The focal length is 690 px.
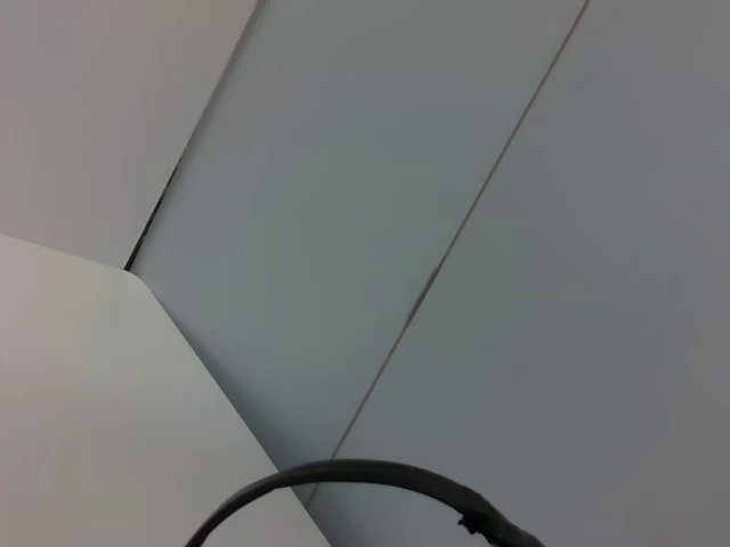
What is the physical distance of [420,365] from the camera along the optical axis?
50.0cm

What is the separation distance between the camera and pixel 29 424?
17.26 inches

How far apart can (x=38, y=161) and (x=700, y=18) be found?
23.88 inches

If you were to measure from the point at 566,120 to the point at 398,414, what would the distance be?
0.775 ft

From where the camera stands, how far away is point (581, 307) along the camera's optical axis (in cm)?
42.0

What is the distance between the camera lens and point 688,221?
15.23 inches

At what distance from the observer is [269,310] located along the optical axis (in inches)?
24.95

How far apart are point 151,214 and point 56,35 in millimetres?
215

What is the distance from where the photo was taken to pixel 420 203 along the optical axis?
1.764 feet

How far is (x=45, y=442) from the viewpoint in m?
0.430

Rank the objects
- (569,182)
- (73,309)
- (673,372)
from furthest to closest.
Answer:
1. (73,309)
2. (569,182)
3. (673,372)

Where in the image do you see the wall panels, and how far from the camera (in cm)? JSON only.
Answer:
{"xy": [456, 205], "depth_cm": 51.2}

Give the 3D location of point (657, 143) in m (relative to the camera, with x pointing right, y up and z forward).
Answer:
(0.168, 0.078, 0.412)

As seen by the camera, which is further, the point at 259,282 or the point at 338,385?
the point at 259,282

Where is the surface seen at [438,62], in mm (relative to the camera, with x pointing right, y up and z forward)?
(53, 172, 558)

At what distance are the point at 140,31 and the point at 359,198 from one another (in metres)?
0.306

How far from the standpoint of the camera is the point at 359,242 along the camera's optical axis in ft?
1.883

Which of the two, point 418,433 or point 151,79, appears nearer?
point 418,433
